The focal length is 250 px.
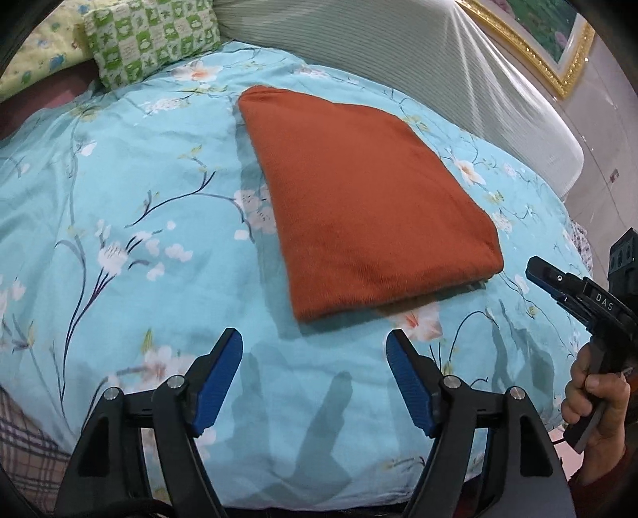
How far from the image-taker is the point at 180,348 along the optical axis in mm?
132

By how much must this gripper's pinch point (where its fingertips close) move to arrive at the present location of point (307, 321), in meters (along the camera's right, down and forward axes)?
(-0.005, 0.004, 0.039)

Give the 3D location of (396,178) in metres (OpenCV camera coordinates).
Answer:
(0.087, -0.094, 0.240)

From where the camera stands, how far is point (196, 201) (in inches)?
7.62

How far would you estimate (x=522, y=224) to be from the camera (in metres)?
0.37

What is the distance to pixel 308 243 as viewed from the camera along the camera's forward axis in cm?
17.0

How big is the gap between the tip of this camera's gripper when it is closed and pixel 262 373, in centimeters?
4.7

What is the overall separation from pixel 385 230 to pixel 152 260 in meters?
0.18

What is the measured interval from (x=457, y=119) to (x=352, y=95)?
1.184 ft

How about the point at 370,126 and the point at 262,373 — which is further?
the point at 370,126

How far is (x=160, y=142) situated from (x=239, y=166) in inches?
4.40

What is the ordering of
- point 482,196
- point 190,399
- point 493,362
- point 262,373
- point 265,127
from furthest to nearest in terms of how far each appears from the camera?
point 482,196 → point 265,127 → point 493,362 → point 262,373 → point 190,399

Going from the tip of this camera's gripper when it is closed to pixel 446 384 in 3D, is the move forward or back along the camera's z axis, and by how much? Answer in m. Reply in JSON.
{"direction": "back", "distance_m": 0.062}

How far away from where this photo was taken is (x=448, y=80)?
0.45 metres

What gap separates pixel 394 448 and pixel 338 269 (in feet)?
0.45

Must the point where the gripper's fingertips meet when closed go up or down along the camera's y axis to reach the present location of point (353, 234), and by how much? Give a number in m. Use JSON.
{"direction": "up", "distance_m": 0.058}

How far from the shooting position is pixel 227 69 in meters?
0.37

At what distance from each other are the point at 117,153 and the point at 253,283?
0.23 m

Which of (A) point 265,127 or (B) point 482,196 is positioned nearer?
(A) point 265,127

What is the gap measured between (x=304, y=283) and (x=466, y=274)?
0.16m

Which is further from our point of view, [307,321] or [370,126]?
[370,126]

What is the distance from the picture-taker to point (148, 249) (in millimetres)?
155

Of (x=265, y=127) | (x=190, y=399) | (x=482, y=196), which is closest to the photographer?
(x=190, y=399)

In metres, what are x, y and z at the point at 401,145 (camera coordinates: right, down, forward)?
(0.114, -0.159, 0.282)

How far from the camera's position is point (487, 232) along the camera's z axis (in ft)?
0.75

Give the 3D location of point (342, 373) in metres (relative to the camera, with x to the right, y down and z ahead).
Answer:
(0.019, 0.073, 0.155)

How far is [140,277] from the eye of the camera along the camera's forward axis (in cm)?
14.3
